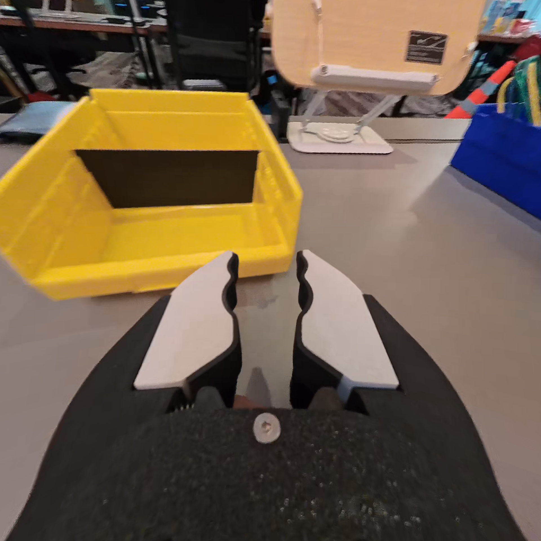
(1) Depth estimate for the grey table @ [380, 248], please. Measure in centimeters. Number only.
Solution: 29.3
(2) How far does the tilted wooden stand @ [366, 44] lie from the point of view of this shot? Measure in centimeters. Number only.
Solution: 35.8
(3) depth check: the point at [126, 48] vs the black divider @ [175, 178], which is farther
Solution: point at [126, 48]
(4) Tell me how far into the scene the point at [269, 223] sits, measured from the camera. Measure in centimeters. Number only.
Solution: 24.8
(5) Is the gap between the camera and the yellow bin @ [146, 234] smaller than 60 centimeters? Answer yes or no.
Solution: Yes
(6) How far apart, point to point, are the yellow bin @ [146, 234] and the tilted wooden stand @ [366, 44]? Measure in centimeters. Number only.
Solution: 44.2
